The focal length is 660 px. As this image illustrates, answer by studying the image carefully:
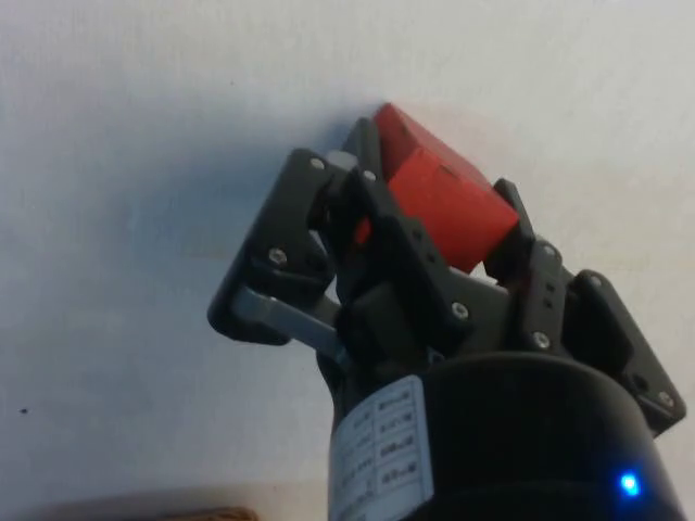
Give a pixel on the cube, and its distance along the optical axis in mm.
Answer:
(440, 201), 210 mm

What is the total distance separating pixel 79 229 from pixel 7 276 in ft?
0.114

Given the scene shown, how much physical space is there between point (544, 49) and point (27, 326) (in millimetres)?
231

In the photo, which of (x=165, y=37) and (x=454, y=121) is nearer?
(x=165, y=37)

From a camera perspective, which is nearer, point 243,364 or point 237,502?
point 243,364

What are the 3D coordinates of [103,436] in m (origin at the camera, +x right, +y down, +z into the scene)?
(-0.114, 0.077, 0.309)

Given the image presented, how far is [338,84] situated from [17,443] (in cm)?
21.4

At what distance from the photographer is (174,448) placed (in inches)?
12.66

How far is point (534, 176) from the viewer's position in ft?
0.922

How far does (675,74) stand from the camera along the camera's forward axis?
0.269 meters

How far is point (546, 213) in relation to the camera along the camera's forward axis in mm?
292

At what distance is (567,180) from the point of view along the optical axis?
0.286m

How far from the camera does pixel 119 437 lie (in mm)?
311

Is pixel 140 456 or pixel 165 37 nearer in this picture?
pixel 165 37

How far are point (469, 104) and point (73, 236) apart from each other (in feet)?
0.527

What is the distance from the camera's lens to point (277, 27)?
22.8 centimetres

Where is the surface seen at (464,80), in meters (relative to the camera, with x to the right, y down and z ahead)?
(0.043, -0.073, 0.252)

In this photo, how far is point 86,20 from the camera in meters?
0.215
